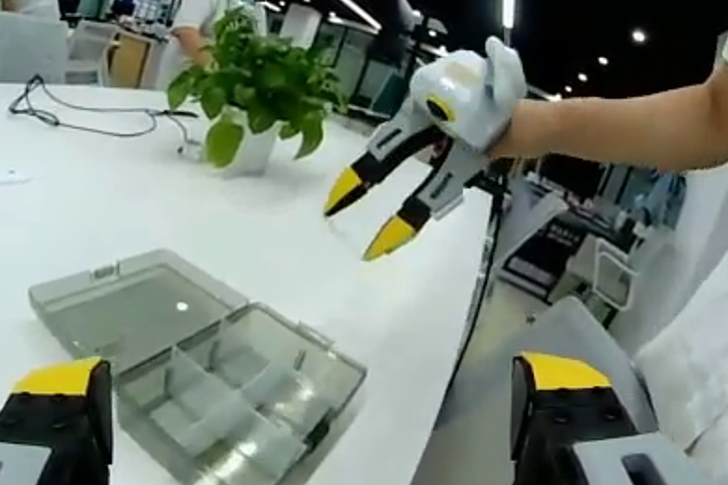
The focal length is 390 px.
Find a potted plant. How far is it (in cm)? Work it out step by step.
Location: (264, 90)
Opposite edges: (209, 161), (296, 47)
Size in the image = sqrt((296 - 209)^2 + (161 - 47)^2) = 143 px
Physical size ≈ 27.0 cm
Depth = focal length * physical size / size in the image = 390 * 27.0 / 143 = 73.6 cm
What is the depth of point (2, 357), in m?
0.20
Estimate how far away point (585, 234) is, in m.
2.36
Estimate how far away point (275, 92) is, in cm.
70.5
